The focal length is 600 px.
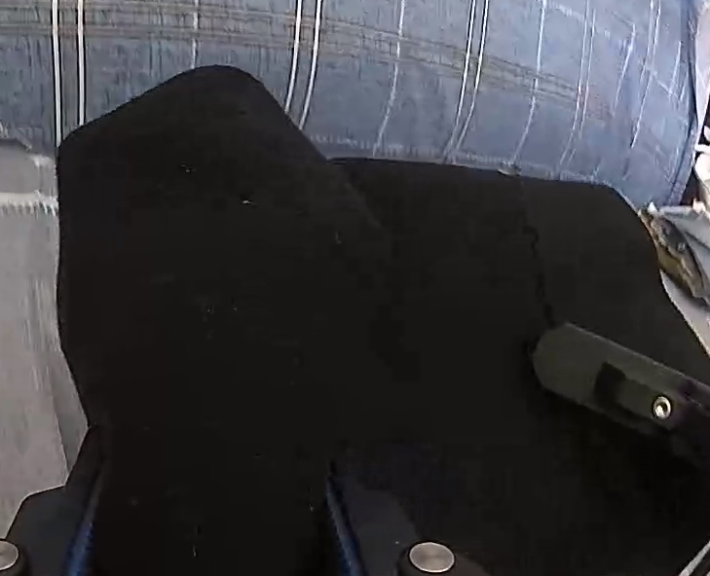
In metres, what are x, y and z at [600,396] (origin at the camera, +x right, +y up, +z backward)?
(0.066, -0.027, -0.149)

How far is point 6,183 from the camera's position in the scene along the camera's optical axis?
27.4 centimetres

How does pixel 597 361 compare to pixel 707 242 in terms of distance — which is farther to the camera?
pixel 707 242

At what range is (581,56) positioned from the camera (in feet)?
1.770

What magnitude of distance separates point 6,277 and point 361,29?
0.297 m

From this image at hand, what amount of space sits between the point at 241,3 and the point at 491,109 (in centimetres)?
24.6

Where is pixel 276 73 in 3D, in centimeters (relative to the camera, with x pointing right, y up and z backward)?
(-4.8, 14.3, -38.3)

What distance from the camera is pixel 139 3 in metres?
0.309

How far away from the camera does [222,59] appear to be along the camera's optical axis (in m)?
0.356

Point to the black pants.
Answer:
(217, 290)

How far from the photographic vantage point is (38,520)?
3.10 inches

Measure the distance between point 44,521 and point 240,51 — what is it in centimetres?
33.9

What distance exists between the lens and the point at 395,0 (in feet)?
1.333

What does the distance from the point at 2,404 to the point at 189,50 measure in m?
0.249

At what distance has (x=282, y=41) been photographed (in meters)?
0.373

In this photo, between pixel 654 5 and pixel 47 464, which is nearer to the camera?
pixel 47 464

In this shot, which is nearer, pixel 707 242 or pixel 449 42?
pixel 449 42

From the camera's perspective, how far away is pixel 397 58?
428 millimetres
